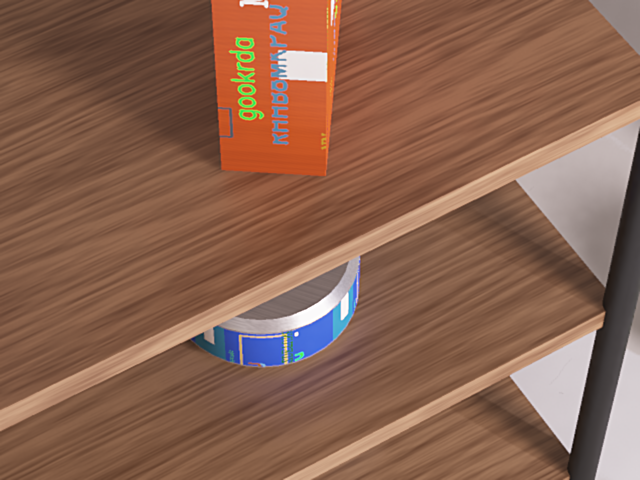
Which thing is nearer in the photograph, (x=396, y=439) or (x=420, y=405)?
(x=420, y=405)

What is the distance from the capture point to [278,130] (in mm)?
706

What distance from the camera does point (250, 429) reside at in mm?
835

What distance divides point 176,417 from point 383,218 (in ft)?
0.56

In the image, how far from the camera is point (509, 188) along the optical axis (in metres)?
0.91

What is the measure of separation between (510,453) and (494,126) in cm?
30.1

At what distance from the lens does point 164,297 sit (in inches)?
27.32

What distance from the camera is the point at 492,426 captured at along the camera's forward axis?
3.309 ft

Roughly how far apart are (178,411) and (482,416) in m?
0.23

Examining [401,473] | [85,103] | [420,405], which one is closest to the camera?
[85,103]

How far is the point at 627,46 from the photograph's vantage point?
0.77 meters

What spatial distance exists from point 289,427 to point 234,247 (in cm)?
15.1

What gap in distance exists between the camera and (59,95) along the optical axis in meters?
0.75

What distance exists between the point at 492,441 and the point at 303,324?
210 mm

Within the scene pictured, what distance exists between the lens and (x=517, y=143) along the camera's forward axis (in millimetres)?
736

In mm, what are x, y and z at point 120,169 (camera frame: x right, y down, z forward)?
(-74, -26, 728)

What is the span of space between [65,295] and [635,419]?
42.5cm

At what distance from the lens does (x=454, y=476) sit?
99.1 centimetres

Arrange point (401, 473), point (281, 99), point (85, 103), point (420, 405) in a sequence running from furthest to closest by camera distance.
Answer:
point (401, 473) → point (420, 405) → point (85, 103) → point (281, 99)

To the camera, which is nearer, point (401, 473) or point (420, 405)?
point (420, 405)

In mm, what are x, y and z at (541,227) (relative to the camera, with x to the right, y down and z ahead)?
(102, -6, 899)

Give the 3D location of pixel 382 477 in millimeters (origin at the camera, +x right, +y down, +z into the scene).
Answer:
(32, 121, 991)
